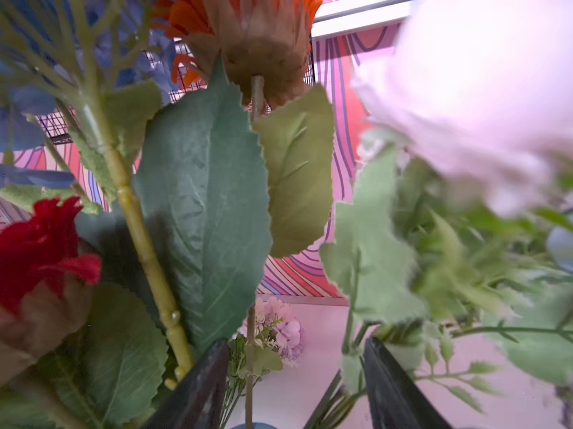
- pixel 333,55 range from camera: 13.5 inches
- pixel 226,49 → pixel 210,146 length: 1.7 inches
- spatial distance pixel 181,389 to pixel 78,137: 3.9 inches
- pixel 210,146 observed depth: 3.4 inches
